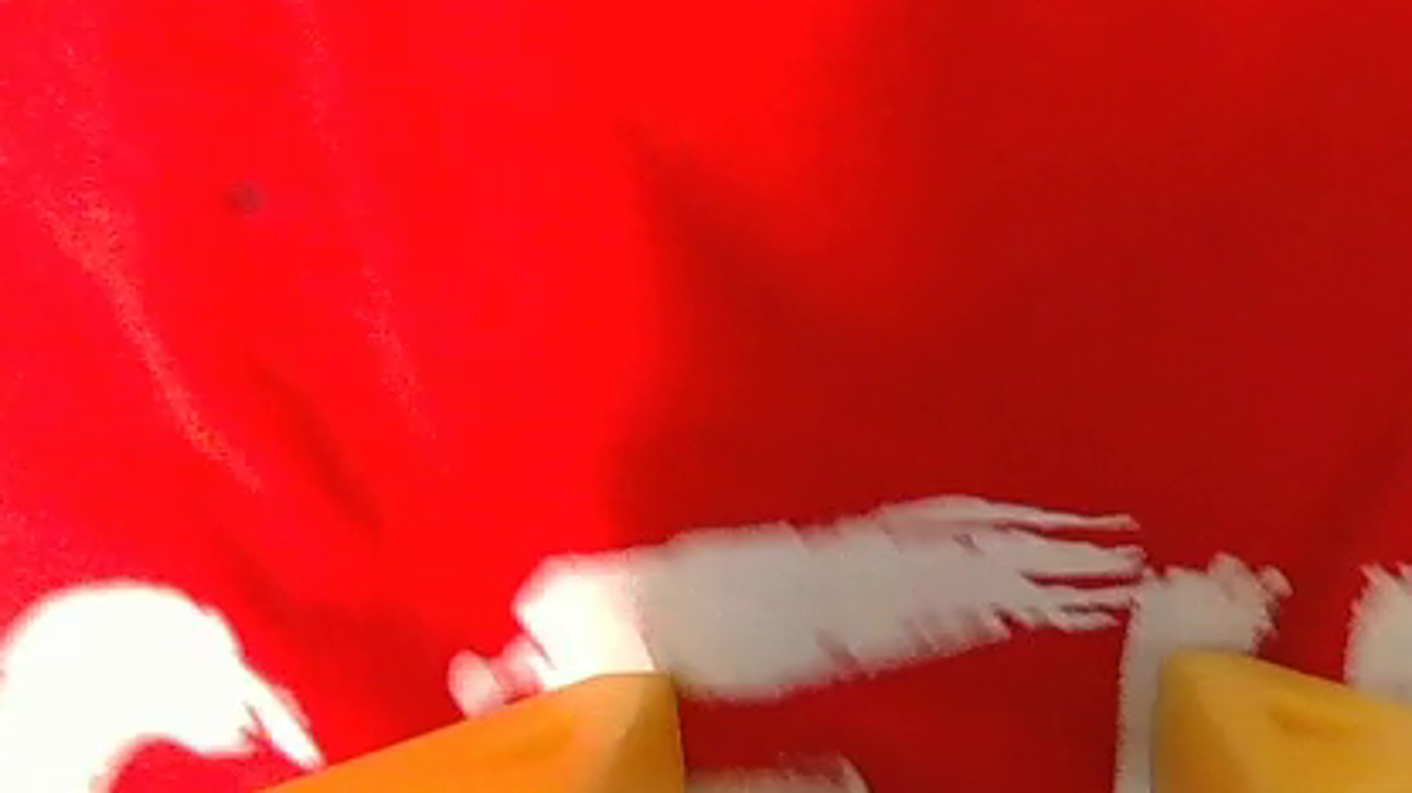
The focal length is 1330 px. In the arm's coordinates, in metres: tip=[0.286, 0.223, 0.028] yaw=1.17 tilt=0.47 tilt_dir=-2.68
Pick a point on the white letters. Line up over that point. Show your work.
White letters: at (831, 597)
Where the gripper would land: (922, 719)
Offset right in the image: about -0.006 m
Offset up in the image: about 0.008 m
Image right, in the arm's axes = (cos(yaw), sin(yaw)) = (cos(1.17), sin(1.17)) = (0.390, 0.921)
Image up, in the arm's axes = (-sin(yaw), cos(yaw)) = (-0.921, 0.390)
Move = offset right * image right + offset up * image up = -0.006 * (0.390, 0.921) + 0.008 * (-0.921, 0.390) = (-0.010, -0.002) m
New position = tip + move = (0.286, 0.223) + (-0.010, -0.002) = (0.276, 0.221) m
Length of the move = sqrt((-0.010)^2 + (-0.002)^2) = 0.010 m
Already lined up (within 0.02 m)? 0.010 < 0.02, so yes
